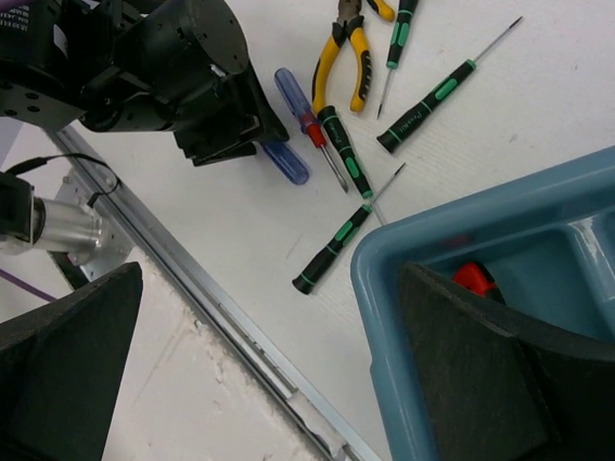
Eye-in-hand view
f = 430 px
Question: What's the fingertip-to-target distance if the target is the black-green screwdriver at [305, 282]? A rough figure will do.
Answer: Distance is 24 cm.

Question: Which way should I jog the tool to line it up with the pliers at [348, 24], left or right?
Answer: Right, no doubt.

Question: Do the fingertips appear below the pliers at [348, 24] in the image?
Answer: Yes.

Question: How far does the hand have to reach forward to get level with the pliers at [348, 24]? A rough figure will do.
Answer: I'd say 32 cm.

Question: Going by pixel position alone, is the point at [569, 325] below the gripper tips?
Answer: Yes.

